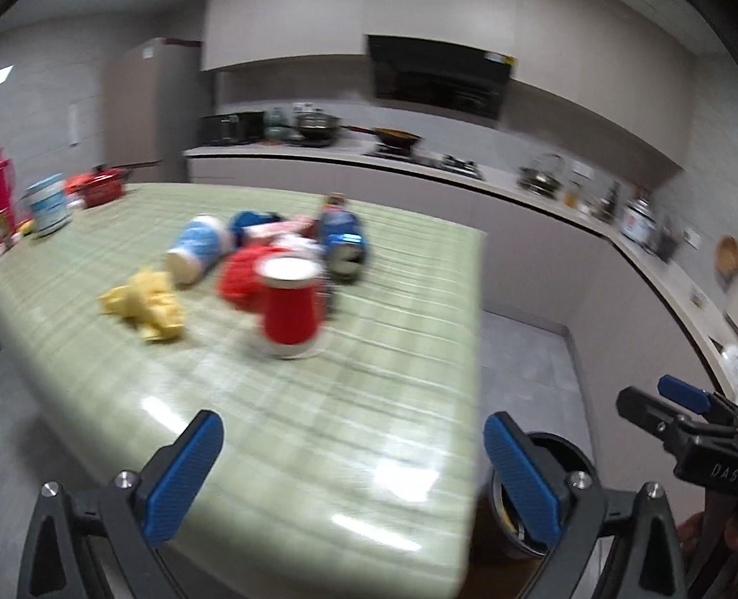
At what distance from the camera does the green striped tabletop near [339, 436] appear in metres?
Somewhere near 0.22 m.

